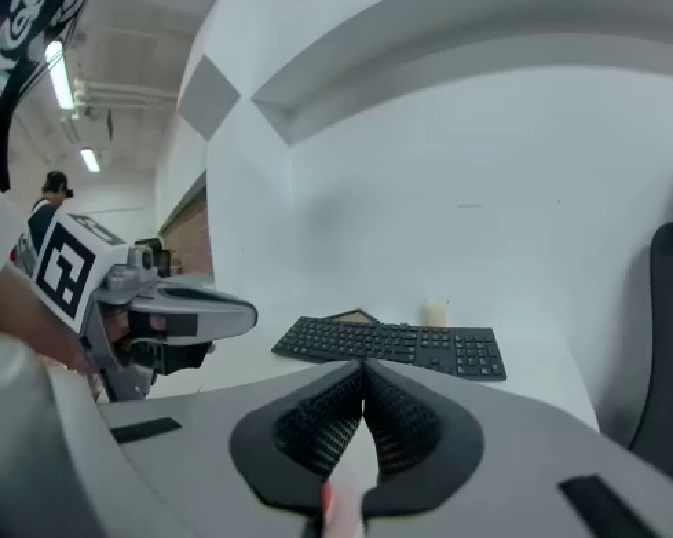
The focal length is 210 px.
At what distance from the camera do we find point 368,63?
17.12 inches

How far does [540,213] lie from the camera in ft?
0.929

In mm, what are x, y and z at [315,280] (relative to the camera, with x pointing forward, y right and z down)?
(746, -74, 40)

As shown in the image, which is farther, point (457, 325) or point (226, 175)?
point (226, 175)

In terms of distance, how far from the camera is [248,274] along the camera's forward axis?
68.3cm

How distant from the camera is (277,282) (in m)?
0.764

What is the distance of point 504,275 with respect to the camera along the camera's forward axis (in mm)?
355

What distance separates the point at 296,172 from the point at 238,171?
7.90 inches

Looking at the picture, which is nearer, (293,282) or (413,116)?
(413,116)

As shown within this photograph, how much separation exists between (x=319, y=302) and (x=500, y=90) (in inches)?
31.03

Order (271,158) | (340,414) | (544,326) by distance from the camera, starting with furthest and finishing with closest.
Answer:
(271,158), (544,326), (340,414)

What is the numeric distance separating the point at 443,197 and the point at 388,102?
294mm

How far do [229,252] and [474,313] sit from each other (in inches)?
31.84

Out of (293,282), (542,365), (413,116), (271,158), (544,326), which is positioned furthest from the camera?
(293,282)

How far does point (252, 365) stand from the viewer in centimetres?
40.9

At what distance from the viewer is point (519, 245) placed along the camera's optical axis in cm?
32.3

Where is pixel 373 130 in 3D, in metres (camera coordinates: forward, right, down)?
(0.481, 0.092, -0.370)

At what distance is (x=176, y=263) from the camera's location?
103.59 inches

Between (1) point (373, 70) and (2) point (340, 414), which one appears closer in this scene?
(2) point (340, 414)

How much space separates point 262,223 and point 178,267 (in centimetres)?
275.1

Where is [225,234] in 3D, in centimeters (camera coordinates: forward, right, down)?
(75.8, -43.0, -12.7)

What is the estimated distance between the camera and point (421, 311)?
0.479 m

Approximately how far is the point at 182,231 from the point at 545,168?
2998 millimetres
